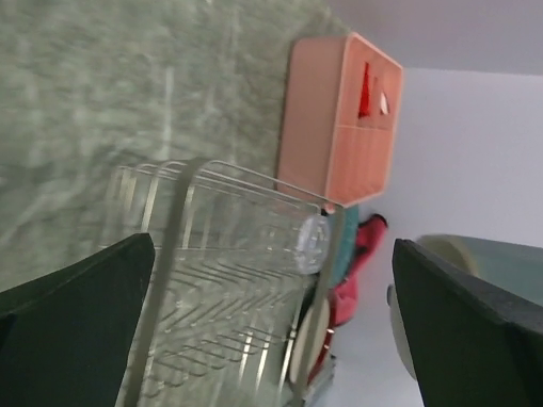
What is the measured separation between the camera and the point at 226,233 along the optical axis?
20.20 inches

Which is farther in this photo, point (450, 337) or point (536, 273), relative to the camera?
point (536, 273)

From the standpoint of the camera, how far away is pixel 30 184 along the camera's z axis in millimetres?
291

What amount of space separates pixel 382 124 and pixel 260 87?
350mm

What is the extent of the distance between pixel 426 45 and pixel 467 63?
12.9 centimetres

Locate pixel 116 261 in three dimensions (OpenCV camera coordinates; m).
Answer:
(-0.044, 0.016, 0.120)

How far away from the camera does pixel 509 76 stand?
822mm

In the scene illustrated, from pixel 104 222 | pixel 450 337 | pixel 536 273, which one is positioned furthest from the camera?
pixel 104 222

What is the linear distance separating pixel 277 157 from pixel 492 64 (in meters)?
0.513

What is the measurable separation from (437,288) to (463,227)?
862 mm

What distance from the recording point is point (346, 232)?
0.880 metres

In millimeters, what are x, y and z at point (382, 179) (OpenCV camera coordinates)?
(215, -47, 799)

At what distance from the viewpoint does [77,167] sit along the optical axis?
32.0cm

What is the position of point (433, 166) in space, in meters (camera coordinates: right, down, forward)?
(0.357, -0.081, 0.904)

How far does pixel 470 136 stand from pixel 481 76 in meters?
0.128

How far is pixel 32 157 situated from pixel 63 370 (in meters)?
0.237

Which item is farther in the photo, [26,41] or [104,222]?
[104,222]

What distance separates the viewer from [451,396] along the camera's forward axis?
0.312 ft

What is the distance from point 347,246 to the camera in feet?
2.916

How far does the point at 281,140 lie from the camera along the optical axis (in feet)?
1.894

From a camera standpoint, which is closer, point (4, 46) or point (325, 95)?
point (4, 46)

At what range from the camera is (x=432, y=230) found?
35.91 inches

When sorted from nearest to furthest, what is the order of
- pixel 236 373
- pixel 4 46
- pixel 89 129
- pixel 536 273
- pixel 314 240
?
pixel 536 273, pixel 4 46, pixel 89 129, pixel 314 240, pixel 236 373
